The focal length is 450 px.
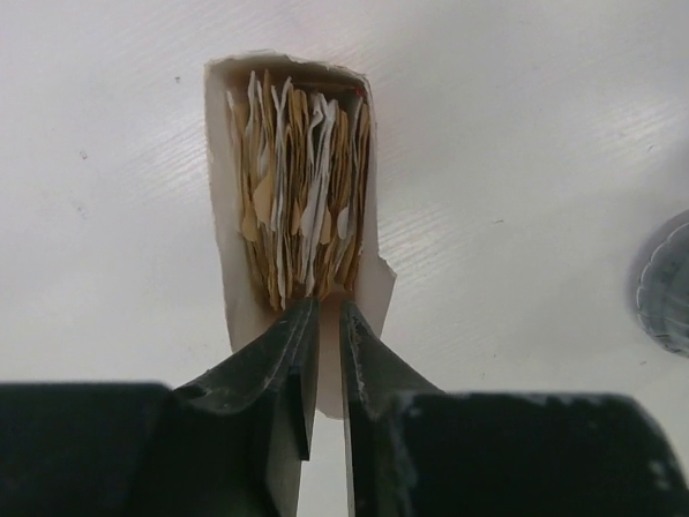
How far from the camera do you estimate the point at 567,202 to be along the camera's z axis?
0.30m

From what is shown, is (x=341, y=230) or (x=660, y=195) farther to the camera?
(x=660, y=195)

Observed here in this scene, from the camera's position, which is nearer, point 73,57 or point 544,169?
point 73,57

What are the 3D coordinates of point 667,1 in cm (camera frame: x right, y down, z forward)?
(19.1, -15.1, 26.4)

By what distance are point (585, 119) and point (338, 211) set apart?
199 millimetres

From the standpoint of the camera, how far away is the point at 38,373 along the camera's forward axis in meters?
0.32

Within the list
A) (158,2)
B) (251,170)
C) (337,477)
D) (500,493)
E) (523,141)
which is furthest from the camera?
(337,477)

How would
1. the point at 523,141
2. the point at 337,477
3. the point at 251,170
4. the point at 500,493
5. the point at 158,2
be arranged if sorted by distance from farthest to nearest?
the point at 337,477 > the point at 523,141 > the point at 158,2 > the point at 251,170 > the point at 500,493

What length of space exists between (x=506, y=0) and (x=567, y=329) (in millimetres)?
226

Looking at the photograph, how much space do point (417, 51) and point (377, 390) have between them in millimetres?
241

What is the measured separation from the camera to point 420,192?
292mm

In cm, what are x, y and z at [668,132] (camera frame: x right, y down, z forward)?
(20.9, -8.2, 28.8)

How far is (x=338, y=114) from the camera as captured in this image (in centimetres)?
16.2

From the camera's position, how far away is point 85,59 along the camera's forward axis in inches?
10.12

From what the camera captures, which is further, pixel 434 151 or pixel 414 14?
pixel 434 151

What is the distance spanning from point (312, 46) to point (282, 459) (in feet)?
0.79

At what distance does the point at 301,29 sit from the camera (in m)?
0.26

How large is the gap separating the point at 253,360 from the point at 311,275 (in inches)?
3.89

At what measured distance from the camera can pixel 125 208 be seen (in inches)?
11.25

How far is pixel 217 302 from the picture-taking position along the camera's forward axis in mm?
310

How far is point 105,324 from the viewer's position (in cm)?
31.1

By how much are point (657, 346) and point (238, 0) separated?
1.235 feet

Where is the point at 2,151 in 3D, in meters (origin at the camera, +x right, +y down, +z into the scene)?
(-0.208, -0.065, 0.271)
